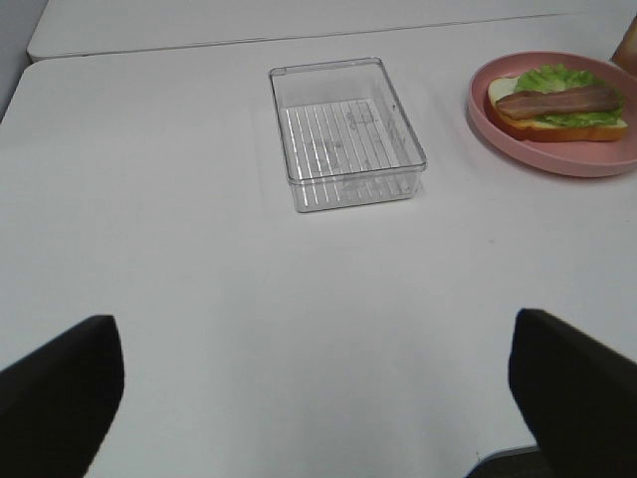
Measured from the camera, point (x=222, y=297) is 42.3cm away.
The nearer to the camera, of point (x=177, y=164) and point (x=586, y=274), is point (x=586, y=274).
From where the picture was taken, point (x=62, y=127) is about 57.6cm away.
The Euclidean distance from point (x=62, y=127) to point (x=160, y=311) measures 29.4cm.
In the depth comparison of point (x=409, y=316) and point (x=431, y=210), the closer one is point (x=409, y=316).
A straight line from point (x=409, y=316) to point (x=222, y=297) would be 16.0cm long.
